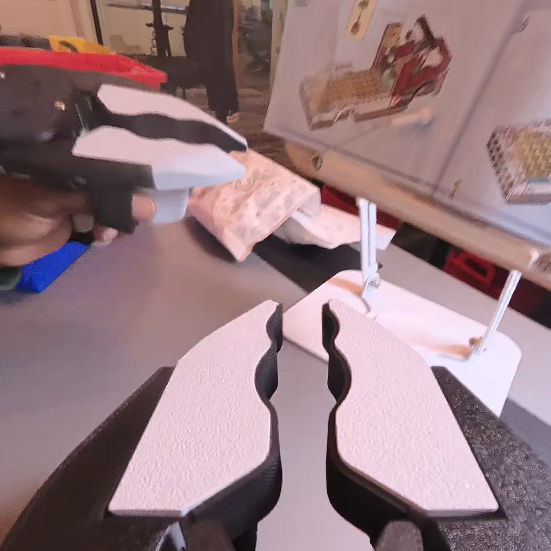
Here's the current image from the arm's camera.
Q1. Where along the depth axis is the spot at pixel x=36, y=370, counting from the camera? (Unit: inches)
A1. 12.7 inches

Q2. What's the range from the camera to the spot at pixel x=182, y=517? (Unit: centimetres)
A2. 5.8 centimetres

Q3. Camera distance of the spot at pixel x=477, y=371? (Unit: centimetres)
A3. 34.2 centimetres

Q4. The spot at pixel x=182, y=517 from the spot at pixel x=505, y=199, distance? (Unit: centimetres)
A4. 23.2 centimetres

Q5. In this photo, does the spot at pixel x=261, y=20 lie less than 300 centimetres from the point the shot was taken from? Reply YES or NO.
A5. NO

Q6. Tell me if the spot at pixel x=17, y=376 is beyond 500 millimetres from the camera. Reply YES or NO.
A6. NO

